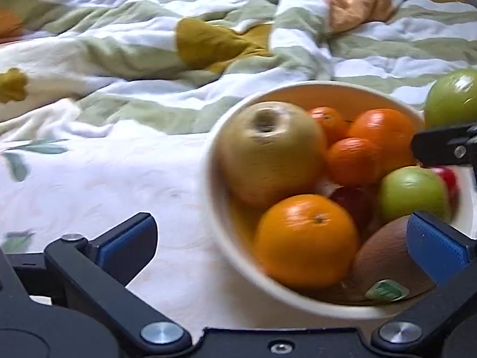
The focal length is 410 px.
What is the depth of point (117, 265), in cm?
11.4
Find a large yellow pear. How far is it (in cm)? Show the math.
Pixel: (270, 152)
Opposite edges: (220, 172), (324, 131)
Apparent size = √((324 - 220)² + (172 - 131)²) = 112 px
Physical size ≈ 7.1 cm
Distance = focal length · physical size / apparent size = 410 · 7.1 / 112 = 26.0 cm
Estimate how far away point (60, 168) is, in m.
0.28
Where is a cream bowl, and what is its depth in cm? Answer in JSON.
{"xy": [227, 222], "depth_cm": 24.1}
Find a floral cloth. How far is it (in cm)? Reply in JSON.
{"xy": [64, 180], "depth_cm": 27.0}
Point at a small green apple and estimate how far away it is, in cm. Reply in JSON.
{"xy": [411, 193], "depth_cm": 23.4}
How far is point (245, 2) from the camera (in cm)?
81.7
